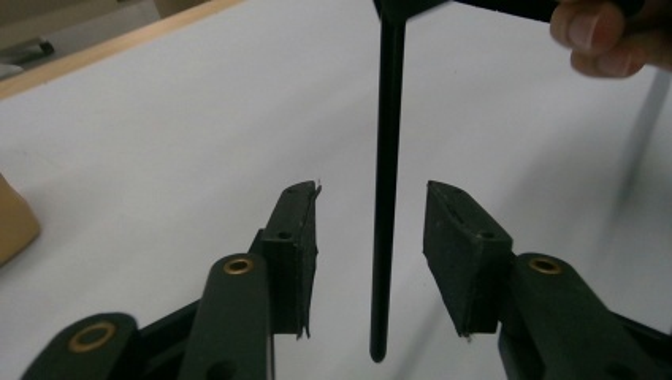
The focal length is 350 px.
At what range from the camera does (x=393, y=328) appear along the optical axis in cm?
16.5

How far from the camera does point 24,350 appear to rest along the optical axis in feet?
0.543

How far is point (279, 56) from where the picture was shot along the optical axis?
349 millimetres

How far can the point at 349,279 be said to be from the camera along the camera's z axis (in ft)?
0.601

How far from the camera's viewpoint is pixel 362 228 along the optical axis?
0.204m

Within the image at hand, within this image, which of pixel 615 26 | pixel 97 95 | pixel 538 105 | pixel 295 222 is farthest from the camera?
pixel 97 95

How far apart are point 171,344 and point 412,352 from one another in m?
0.123

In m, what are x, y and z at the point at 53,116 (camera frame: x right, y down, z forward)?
(-0.245, -0.064, 0.295)

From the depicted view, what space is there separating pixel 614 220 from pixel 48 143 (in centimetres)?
40.1

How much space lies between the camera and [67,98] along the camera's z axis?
31.3 centimetres

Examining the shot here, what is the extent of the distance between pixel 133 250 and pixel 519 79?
323mm

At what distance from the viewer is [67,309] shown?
17.8cm

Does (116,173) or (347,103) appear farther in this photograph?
(347,103)

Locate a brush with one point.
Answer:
(384, 197)

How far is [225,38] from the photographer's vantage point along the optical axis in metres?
0.381

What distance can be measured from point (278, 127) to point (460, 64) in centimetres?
18.3

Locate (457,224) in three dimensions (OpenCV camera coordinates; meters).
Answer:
(0.029, 0.008, 0.082)

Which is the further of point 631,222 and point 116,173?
point 116,173
